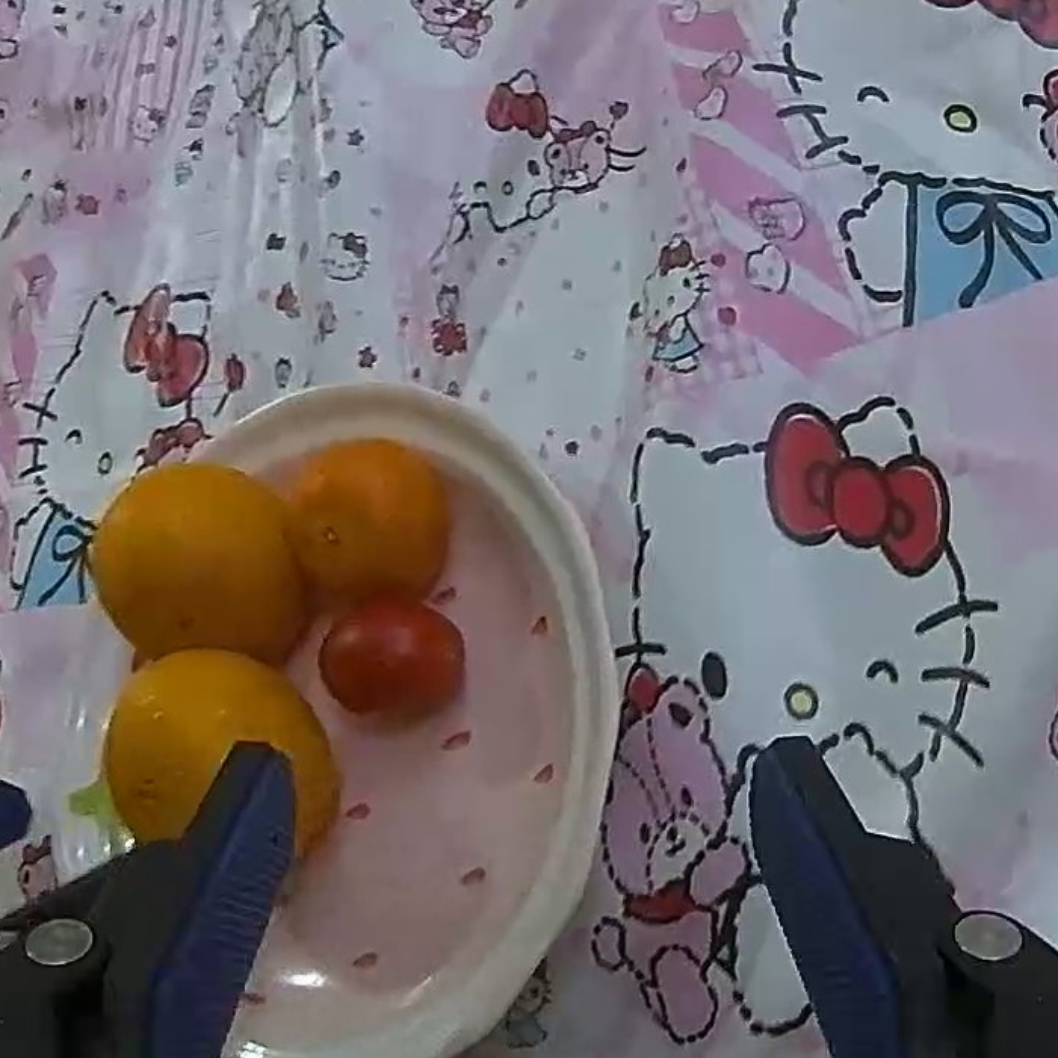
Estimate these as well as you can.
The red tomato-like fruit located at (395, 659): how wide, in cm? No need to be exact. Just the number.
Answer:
4
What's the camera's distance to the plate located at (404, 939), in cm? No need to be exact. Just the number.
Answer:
22
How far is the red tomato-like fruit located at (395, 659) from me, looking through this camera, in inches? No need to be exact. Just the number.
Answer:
9
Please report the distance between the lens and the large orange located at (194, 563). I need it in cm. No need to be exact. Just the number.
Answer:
24
